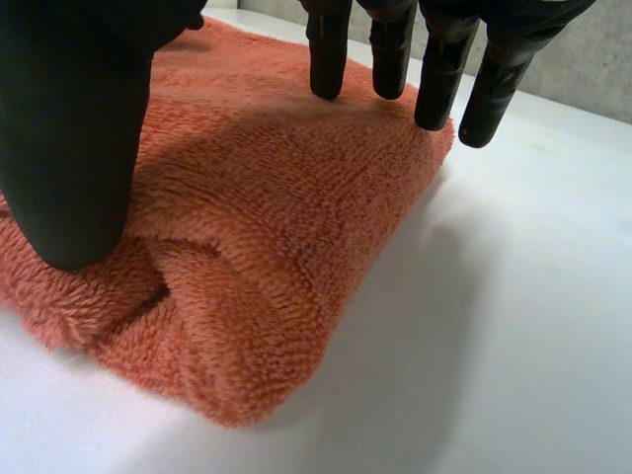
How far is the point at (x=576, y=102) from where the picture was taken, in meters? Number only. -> 0.504
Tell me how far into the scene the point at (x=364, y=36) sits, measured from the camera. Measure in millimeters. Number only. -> 663
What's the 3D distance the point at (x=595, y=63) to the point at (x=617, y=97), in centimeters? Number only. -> 4.9
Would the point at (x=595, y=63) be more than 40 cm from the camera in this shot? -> Yes
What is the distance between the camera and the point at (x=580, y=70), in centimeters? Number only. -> 49.0
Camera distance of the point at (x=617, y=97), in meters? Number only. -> 0.476
